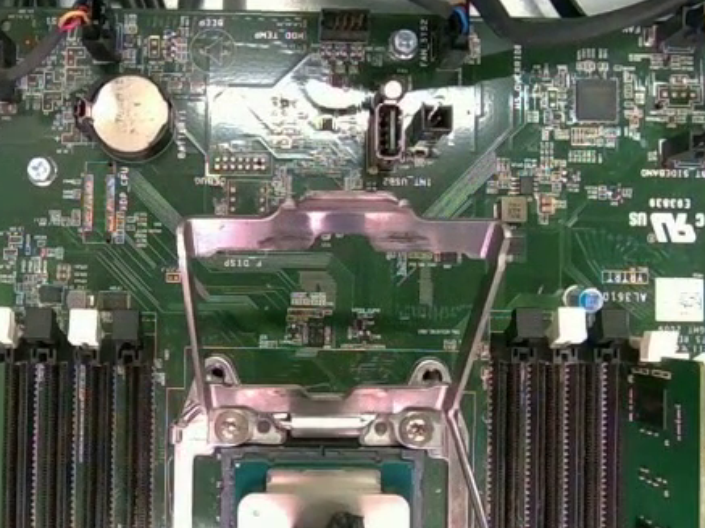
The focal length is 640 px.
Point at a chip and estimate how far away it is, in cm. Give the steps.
Location: (597, 105)
Edge pixels: (596, 78), (596, 121)
Size in pixels = 121 - 78 = 43 px
Actual size ~ 1.2 cm
Distance from the camera = focal length * actual size / size in pixels = 640 * 1.2 / 43 = 17.9 cm
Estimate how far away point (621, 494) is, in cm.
16.1
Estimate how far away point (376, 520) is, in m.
0.159
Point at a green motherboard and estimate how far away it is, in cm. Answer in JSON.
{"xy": [633, 163], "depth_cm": 17.0}
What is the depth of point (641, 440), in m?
0.155
